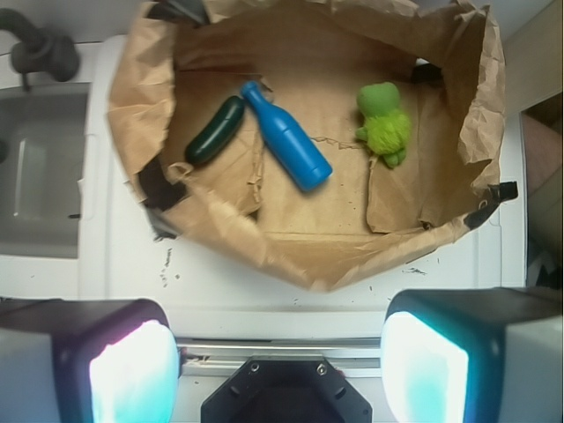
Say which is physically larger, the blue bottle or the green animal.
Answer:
The blue bottle is larger.
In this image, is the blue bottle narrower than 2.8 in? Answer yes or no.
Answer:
yes
